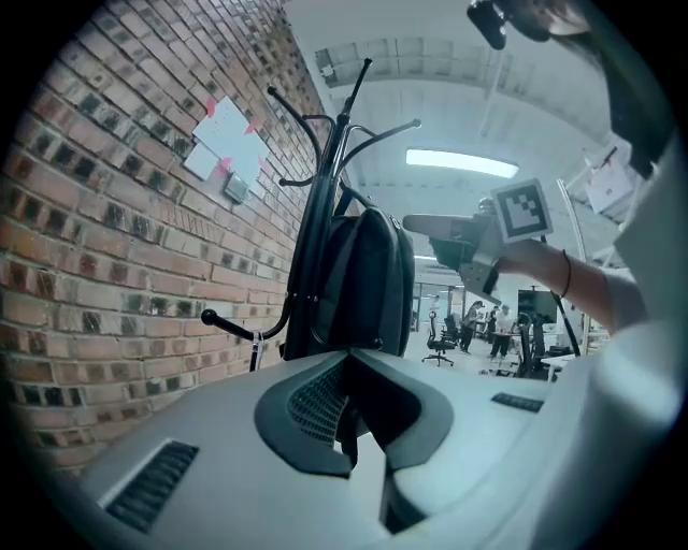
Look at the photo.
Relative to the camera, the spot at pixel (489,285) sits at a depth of 16.6 centimeters.
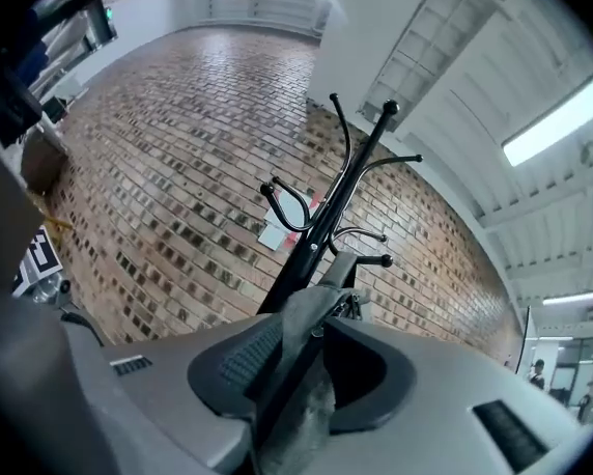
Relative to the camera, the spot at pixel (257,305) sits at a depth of 59.1 centimeters.
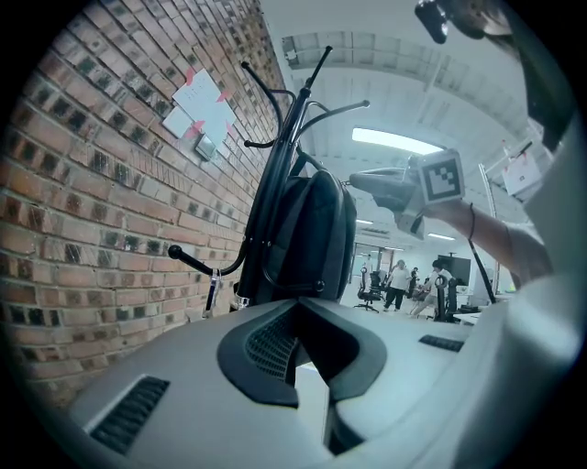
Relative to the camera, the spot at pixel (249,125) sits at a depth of 66.0 centimeters.
